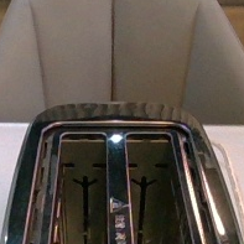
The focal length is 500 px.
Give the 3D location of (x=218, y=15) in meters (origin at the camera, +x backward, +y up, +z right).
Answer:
(-0.895, 0.188, 0.169)

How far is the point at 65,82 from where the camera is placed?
90.4 centimetres

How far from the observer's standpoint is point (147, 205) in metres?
0.454

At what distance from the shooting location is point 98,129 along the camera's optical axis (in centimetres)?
41.6

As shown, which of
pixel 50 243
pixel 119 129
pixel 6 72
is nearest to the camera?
pixel 50 243

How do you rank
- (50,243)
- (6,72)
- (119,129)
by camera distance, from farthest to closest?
1. (6,72)
2. (119,129)
3. (50,243)

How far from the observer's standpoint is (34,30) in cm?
87.6

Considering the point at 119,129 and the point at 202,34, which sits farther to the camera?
the point at 202,34

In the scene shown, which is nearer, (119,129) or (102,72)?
(119,129)

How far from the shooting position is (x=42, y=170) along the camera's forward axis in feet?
1.224

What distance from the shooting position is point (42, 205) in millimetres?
337

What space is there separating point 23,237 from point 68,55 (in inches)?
24.45

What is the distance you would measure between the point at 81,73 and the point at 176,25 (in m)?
0.192

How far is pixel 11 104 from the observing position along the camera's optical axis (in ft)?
2.744

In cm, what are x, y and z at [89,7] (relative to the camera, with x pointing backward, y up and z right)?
(-89.2, 20.6, -5.9)

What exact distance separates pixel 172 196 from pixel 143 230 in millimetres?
80

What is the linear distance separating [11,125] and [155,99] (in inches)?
11.23

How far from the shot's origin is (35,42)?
879 mm

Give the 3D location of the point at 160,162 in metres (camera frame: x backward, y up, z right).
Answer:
(-0.429, -0.035, 0.032)

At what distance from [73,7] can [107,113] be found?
0.504 metres

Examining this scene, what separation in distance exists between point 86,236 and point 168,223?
0.284ft

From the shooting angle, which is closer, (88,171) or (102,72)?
(88,171)

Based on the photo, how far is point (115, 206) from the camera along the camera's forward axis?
334mm
